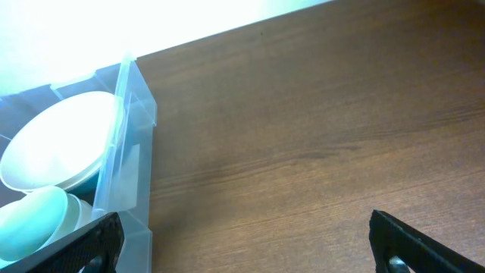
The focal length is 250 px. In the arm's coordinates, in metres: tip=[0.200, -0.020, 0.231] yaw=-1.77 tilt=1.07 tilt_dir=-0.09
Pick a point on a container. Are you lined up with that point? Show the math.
Container: pixel (120, 196)
Going straight down, the gripper lands: below the image
Offset right in the image ≈ -0.185 m
Offset up in the image ≈ 0.090 m
Image right, in the arm's axes = (cos(yaw), sin(yaw)) = (cos(-1.77), sin(-1.77)) = (-0.198, -0.980)
Image up, in the arm's axes = (-sin(yaw), cos(yaw)) = (0.980, -0.198)
Move = offset right * image right + offset up * image up = -0.185 * (-0.198, -0.980) + 0.090 * (0.980, -0.198) = (0.125, 0.163) m
New position = tip + move = (0.200, -0.020) + (0.125, 0.163) = (0.325, 0.143) m
Length of the move = sqrt(0.125^2 + 0.163^2) = 0.205 m
Lined up (within 0.02 m)? 0.205 >= 0.02, so no
